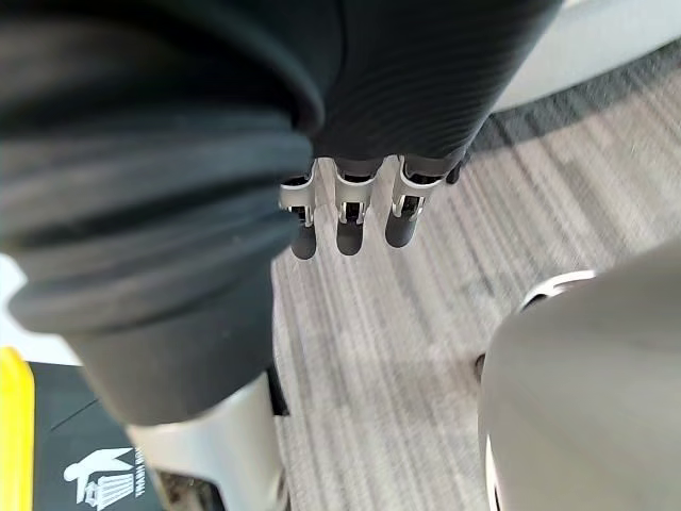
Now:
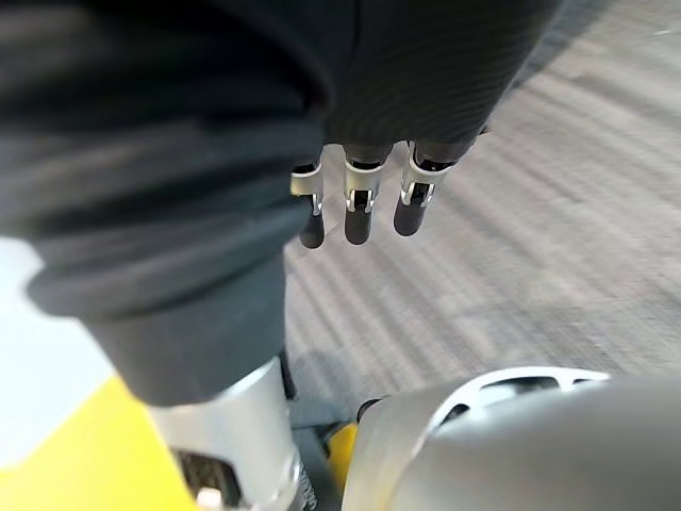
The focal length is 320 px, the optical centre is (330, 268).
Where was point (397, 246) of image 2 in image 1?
[325, 262]
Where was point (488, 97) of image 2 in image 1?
on the gripper
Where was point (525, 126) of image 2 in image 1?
[480, 182]
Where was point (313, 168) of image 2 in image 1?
on the gripper
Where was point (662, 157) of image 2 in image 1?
[577, 269]
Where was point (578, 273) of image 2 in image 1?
[452, 349]
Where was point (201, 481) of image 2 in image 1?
on the gripper
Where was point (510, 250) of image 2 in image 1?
[410, 306]
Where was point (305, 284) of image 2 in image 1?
hidden
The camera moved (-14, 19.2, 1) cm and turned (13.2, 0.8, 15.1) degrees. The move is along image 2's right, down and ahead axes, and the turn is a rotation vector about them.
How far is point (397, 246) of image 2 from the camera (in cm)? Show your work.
Match in image 1: (325, 262)
Lens distortion: small
With the camera's turn undone = (325, 262) rotated by (-13.2, -0.8, -15.1) degrees = (329, 338)
Parallax in y = 338 - 246 = 92 px
Pixels from centre = 338 - 268 = 70 px
Depth = (focal length * move down - pixels from centre * move ahead) / parallax = (320 * 19.2 - 70 * 1) / 92 = (6144 - 70) / 92 = 6074 / 92 = 66.0 cm
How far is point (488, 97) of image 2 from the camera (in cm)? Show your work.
Match in image 1: it moves with the camera, so can't triangulate
Estimated depth ~ 6.6 cm
